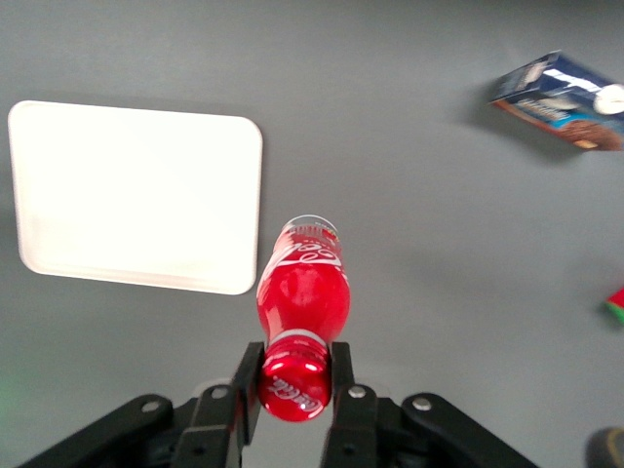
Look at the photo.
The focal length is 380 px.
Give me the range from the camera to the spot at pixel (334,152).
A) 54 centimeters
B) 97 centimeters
A)
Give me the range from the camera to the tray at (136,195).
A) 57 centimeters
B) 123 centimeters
A)
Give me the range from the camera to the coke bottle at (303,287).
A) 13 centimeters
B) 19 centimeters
B)
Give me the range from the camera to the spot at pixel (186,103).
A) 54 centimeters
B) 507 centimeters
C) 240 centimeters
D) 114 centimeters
A)
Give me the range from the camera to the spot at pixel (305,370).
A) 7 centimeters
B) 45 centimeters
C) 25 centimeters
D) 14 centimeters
D)
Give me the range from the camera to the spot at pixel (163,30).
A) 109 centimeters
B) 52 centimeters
B)
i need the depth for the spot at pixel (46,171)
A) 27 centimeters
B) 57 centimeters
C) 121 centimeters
B)
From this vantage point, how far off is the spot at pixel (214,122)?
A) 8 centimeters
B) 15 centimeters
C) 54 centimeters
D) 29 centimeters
C)
